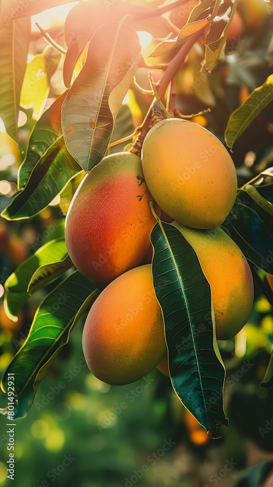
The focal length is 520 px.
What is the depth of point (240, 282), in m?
0.439
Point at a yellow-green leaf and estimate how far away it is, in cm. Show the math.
Position in the image: (97, 92)
Edges: (79, 164), (122, 24)
Size in pixels = √((122 − 79)² + (164 − 24)²) = 146 px
Actual size ≈ 11.7 cm
Distance = focal length × actual size ÷ size in pixels = 520 × 11.7 ÷ 146 = 41.7 cm
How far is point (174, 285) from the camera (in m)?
0.413
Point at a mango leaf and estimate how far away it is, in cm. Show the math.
Position in the image: (188, 326)
Edges: (166, 223), (210, 429)
Size in pixels = √((210 − 166)² + (429 − 223)²) = 211 px
Actual size ≈ 16.2 cm
Distance = focal length × actual size ÷ size in pixels = 520 × 16.2 ÷ 211 = 39.9 cm
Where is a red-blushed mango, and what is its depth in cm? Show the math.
Position in the image: (110, 219)
Edges: (97, 283), (124, 152)
Size in pixels = √((124 − 97)² + (283 − 152)²) = 134 px
Actual size ≈ 11.7 cm
Distance = focal length × actual size ÷ size in pixels = 520 × 11.7 ÷ 134 = 45.4 cm
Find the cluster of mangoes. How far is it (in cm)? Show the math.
Position in the image: (127, 245)
Edges: (118, 383), (184, 120)
Size in pixels = √((184 − 118)² + (383 − 120)²) = 271 px
Actual size ≈ 22.9 cm
Distance = focal length × actual size ÷ size in pixels = 520 × 22.9 ÷ 271 = 43.9 cm
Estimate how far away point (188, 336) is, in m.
0.397
